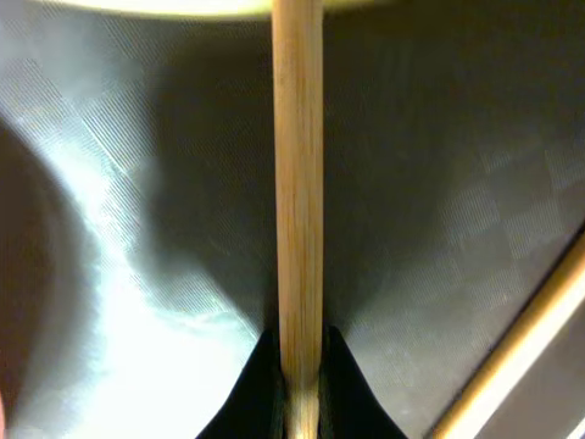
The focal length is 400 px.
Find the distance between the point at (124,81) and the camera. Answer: 7 centimeters
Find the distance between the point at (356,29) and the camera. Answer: 7 centimeters
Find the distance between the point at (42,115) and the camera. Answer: 7 centimeters
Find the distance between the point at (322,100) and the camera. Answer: 7 centimeters
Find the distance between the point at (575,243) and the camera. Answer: 9 centimeters
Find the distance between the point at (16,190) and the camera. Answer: 8 centimeters
